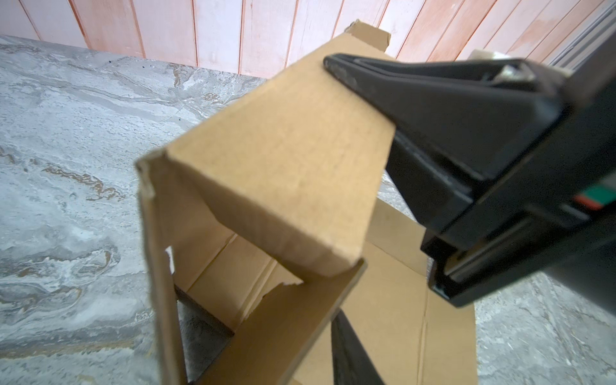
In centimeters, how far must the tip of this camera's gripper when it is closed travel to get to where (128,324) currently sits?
13.8

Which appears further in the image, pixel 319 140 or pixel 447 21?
pixel 447 21

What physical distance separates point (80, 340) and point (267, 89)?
193 millimetres

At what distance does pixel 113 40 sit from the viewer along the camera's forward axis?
11.91 inches

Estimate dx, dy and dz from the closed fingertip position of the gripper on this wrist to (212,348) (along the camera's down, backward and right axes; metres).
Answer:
(0.051, -0.064, -0.064)

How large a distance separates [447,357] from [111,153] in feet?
1.21

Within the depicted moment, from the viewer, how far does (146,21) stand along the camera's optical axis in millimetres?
296

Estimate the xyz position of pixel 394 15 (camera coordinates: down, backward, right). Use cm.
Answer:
(-28.6, -36.2, 15.5)

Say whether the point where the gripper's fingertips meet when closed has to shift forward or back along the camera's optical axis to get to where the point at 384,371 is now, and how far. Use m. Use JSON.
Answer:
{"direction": "forward", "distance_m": 0.080}

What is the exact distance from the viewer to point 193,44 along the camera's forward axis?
1.073 feet

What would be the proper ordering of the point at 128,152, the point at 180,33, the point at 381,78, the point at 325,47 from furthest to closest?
1. the point at 180,33
2. the point at 128,152
3. the point at 325,47
4. the point at 381,78

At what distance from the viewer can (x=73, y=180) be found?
19.5cm

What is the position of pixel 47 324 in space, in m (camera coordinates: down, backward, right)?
(0.077, -0.141, -0.167)

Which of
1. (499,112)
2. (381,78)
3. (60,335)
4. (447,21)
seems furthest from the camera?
(447,21)

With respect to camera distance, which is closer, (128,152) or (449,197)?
(449,197)

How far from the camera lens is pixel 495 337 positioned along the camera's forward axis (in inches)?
9.01

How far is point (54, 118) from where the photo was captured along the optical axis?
22.3 cm

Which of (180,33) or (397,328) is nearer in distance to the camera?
(397,328)

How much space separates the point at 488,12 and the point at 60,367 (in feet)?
2.27

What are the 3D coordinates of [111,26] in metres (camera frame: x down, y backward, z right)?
(-0.217, -0.292, -0.257)

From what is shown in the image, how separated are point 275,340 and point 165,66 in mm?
391

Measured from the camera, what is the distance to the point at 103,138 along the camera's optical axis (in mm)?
227

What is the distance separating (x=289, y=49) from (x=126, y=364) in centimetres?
41.3

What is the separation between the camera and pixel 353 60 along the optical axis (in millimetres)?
92

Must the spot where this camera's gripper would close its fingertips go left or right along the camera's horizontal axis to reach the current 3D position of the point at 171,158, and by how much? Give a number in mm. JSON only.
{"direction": "left", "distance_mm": 26}

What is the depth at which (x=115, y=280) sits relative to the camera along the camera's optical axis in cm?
16.4

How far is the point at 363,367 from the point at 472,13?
56.2 cm
